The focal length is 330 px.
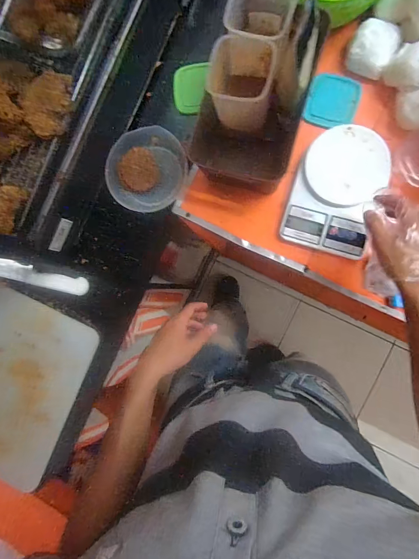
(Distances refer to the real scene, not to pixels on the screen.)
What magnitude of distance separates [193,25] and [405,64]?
415mm

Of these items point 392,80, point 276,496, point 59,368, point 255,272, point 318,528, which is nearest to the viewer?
point 318,528

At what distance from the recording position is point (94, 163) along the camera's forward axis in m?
0.642

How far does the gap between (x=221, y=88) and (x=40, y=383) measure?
0.668 metres

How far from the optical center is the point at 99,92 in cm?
53.7

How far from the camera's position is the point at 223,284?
4.579ft

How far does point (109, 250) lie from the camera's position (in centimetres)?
68.8

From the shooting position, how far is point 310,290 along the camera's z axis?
53.16 inches

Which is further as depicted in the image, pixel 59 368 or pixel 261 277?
pixel 261 277

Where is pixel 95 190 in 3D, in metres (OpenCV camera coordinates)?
(-0.232, -0.180, 0.666)

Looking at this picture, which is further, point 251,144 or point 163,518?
point 251,144

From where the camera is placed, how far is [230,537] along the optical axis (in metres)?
0.191

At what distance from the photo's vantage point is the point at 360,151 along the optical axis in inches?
22.20

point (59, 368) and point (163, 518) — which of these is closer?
point (163, 518)

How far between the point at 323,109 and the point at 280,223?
0.230 meters

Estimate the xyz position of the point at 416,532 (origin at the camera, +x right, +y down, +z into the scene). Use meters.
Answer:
(0.129, 0.158, 0.205)

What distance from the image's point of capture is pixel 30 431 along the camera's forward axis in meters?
0.693

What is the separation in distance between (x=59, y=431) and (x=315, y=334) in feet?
3.339

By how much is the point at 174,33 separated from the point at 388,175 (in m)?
0.497

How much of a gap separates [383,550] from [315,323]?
1221mm

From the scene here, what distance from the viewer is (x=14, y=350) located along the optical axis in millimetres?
699

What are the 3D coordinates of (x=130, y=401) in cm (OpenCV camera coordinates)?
(-10.2, 15.8, 42.3)

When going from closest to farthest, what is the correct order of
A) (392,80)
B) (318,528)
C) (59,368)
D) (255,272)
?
(318,528), (392,80), (59,368), (255,272)
